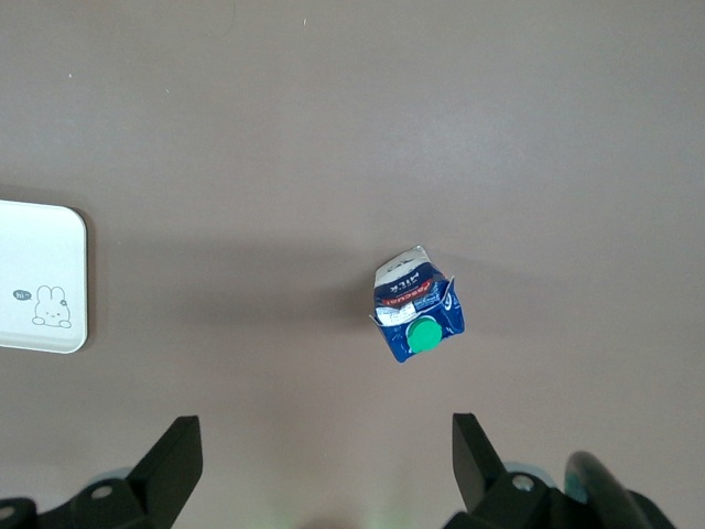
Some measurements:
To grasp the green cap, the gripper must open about 34 millimeters.
